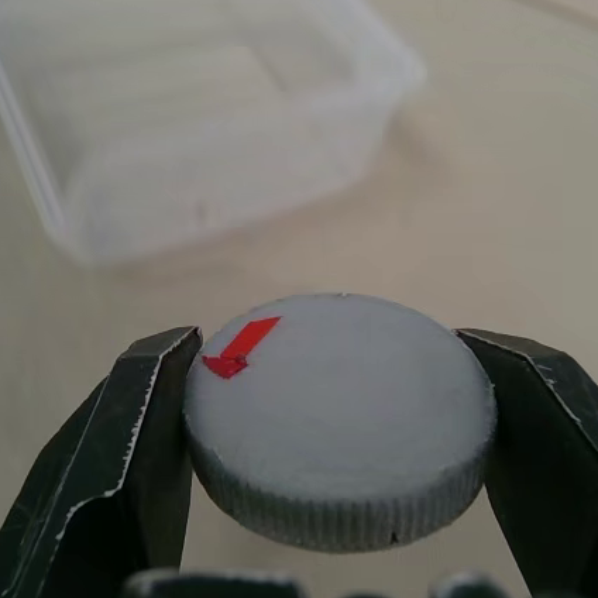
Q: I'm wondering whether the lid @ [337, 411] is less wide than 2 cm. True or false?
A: false
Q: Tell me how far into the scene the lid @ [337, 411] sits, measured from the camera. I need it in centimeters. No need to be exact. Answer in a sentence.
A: The lid @ [337, 411] is at a depth of 8 cm.
